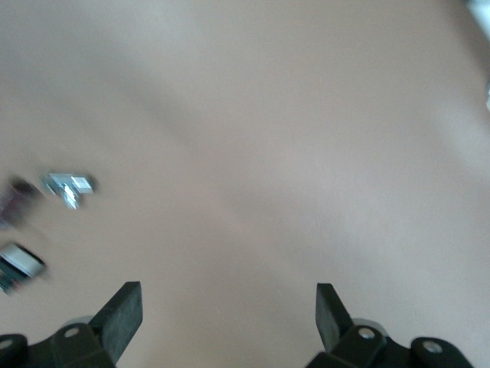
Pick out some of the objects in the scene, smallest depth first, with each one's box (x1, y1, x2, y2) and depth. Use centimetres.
1. dark purple object: [0, 179, 39, 230], 36.1 cm
2. shiny silver metal object: [42, 173, 94, 209], 36.5 cm
3. shiny silver metal object: [0, 243, 46, 294], 37.9 cm

